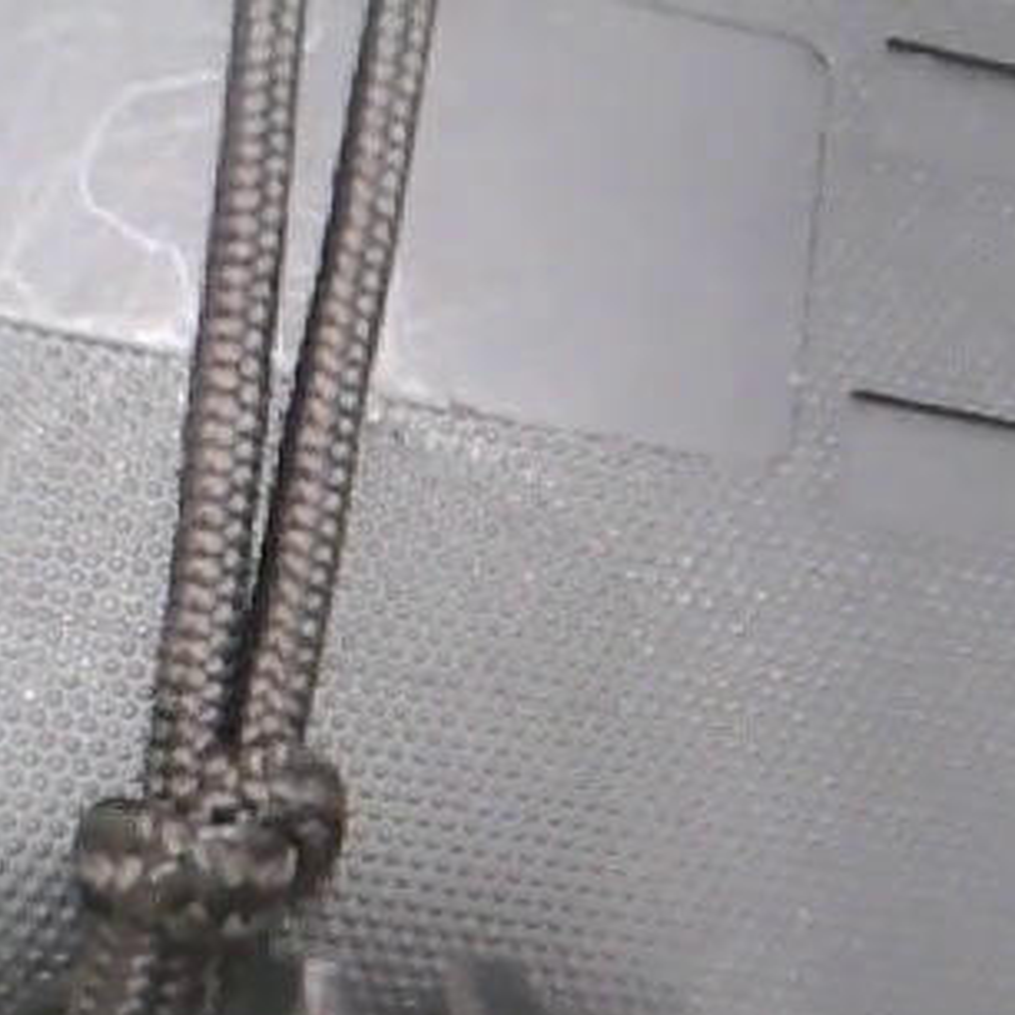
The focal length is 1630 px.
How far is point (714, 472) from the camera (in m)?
0.147
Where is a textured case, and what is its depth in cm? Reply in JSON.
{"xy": [903, 638], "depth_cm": 14.7}
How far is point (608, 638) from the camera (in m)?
0.143
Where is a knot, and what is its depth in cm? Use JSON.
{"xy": [210, 877], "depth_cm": 12.5}
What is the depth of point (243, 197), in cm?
14.0
